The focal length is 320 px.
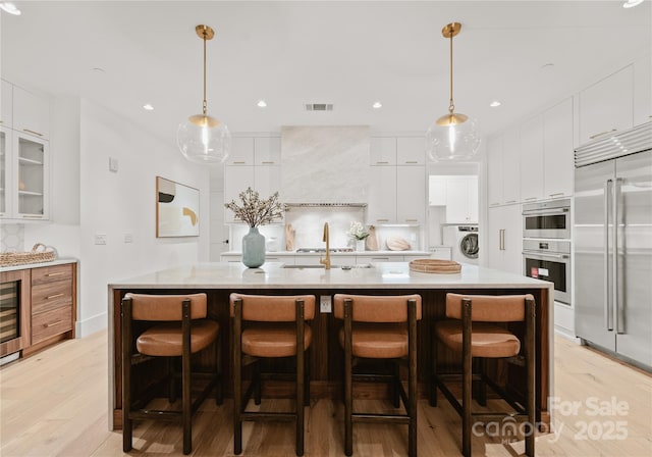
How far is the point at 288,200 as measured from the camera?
15.4 feet

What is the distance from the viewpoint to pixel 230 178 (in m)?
4.91

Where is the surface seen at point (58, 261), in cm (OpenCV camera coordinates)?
(-282, 35, 340)

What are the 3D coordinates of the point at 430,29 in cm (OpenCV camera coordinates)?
(78, -148, 241)

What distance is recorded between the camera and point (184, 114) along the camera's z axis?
163 inches

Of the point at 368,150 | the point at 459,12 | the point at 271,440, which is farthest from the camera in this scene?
the point at 368,150

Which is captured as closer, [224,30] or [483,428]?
[483,428]

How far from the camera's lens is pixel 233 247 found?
5020 millimetres

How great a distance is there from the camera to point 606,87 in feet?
10.0

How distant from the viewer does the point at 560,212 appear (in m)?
3.60

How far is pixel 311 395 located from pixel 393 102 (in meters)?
3.17

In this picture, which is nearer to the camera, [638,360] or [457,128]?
[457,128]

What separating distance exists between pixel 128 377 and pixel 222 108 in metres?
3.16

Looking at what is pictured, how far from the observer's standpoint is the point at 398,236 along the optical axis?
16.8 ft

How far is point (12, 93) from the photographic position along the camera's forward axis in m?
3.20

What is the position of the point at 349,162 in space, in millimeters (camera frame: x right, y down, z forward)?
(347, -953, 4688)

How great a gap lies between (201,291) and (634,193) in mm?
3606

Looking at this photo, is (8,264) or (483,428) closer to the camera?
(483,428)

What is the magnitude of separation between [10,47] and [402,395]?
3.96 meters

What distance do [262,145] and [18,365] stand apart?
3.69m

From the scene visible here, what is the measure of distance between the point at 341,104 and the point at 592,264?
123 inches

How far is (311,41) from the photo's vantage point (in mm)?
2564

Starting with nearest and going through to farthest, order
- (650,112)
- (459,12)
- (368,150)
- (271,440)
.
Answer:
1. (271,440)
2. (459,12)
3. (650,112)
4. (368,150)
